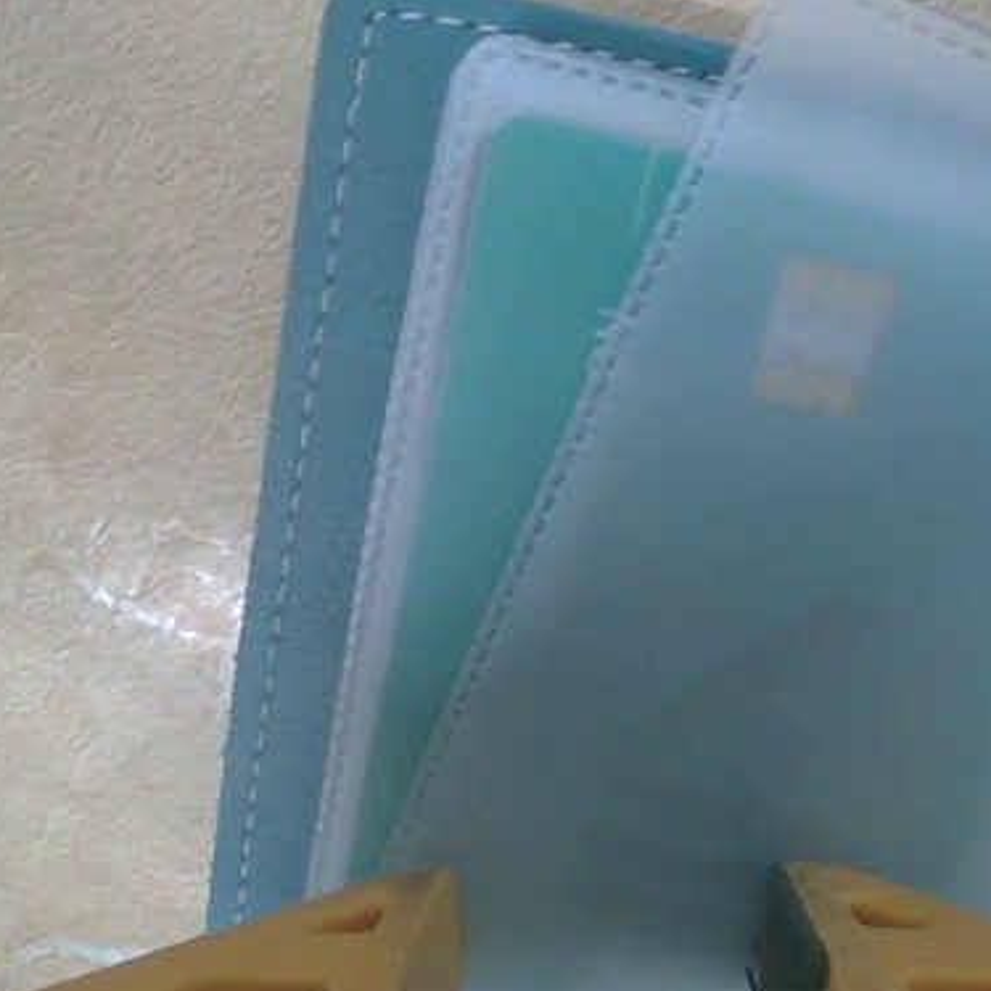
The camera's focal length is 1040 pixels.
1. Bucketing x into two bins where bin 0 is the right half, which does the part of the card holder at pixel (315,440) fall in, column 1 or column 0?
column 1
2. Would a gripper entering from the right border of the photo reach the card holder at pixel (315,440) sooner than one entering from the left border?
no
